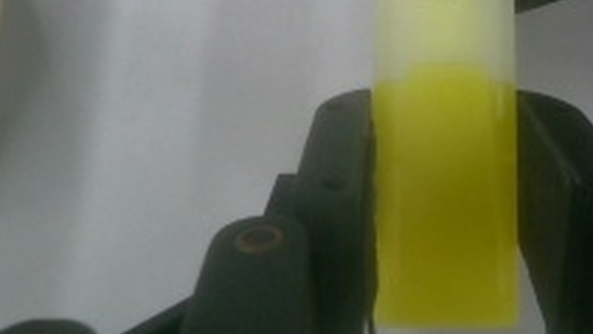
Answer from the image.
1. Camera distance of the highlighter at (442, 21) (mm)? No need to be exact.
79 millimetres
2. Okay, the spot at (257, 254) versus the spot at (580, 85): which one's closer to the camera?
The spot at (257, 254)
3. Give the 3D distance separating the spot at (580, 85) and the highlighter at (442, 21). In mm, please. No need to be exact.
98 millimetres
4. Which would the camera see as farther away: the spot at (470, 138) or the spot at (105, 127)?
The spot at (105, 127)
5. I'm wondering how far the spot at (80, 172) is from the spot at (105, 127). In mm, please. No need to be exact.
12 millimetres
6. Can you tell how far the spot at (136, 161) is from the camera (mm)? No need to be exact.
160 millimetres
